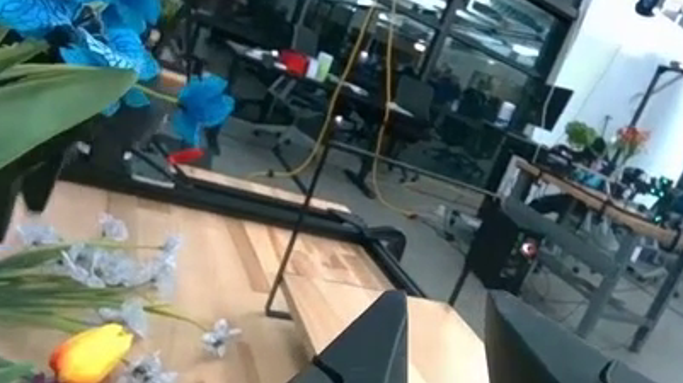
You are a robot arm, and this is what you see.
Need depth of the spot at (x=19, y=354) from the camera.
A. 0.38 m
B. 0.72 m
=> A
Which is more close to camera, the spot at (x=639, y=249) or the spot at (x=361, y=99)?
A. the spot at (x=639, y=249)
B. the spot at (x=361, y=99)
=> A
What's the range from the camera to the spot at (x=636, y=68)?
A. 13.63 m
B. 5.16 m
C. 8.39 m
D. 3.18 m
=> B
is the spot at (x=545, y=310) more distant from the lens than the spot at (x=416, y=198)
A. Yes
B. No
=> B
the depth at the spot at (x=123, y=50)?
A. 0.15 m
B. 0.47 m
C. 0.82 m
D. 0.27 m
=> A
How far does the spot at (x=361, y=99) sit from the spot at (x=123, y=50)?
A. 34.65 m
B. 9.13 m
C. 17.79 m
D. 4.69 m
=> D
